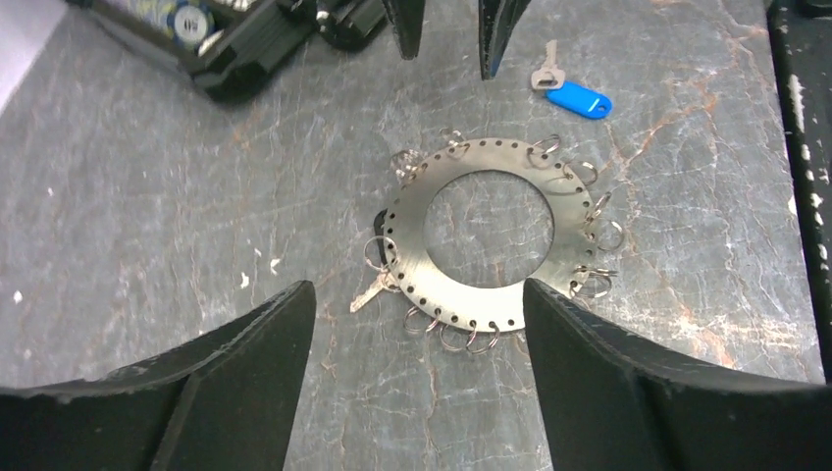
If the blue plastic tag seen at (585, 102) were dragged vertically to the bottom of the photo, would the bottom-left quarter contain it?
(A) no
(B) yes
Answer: (A) no
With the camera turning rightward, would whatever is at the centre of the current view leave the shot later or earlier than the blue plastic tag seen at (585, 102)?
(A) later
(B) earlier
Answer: (B) earlier
